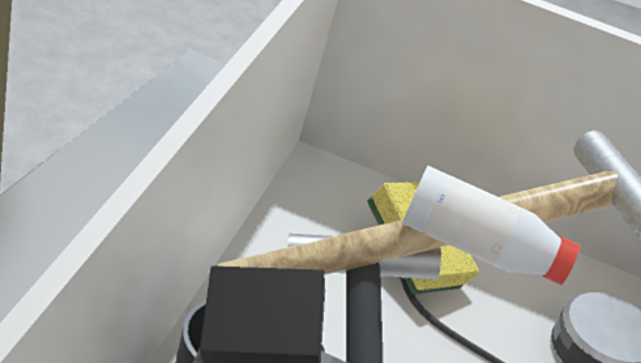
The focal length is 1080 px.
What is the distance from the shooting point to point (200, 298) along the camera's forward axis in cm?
85.0

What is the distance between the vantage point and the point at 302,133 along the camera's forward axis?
104.2 centimetres

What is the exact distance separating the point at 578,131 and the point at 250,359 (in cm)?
44.0

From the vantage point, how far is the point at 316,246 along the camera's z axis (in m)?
0.75

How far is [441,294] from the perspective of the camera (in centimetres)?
92.2

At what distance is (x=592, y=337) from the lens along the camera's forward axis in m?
0.87

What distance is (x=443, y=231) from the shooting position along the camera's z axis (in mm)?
724

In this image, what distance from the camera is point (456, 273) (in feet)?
2.94

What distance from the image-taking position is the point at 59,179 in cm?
92.4

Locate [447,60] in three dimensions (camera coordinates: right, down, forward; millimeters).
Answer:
(111, -106, 950)

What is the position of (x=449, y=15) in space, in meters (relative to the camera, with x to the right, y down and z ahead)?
(0.110, -0.142, 0.927)

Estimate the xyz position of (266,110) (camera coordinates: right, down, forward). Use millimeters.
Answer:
(-42, -55, 841)

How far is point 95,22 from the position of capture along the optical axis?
280.4 centimetres
